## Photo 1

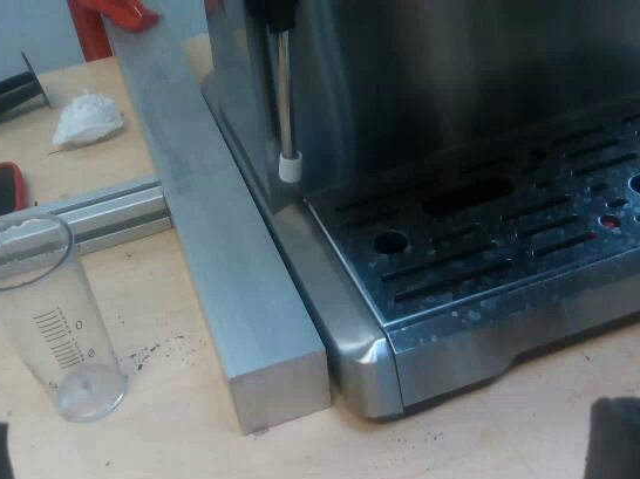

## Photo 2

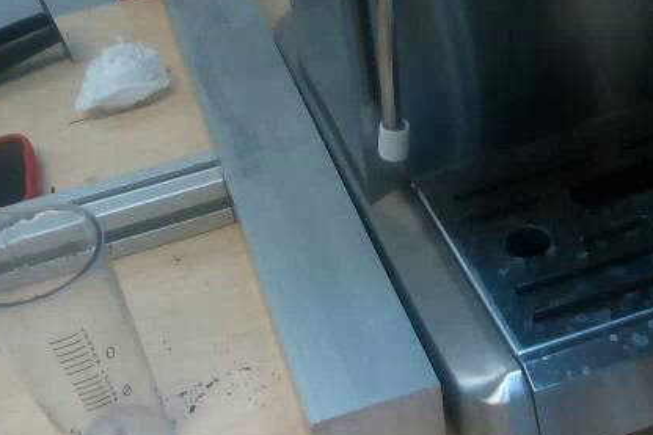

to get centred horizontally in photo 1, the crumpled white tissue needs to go right.
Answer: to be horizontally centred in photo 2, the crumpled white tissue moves right.
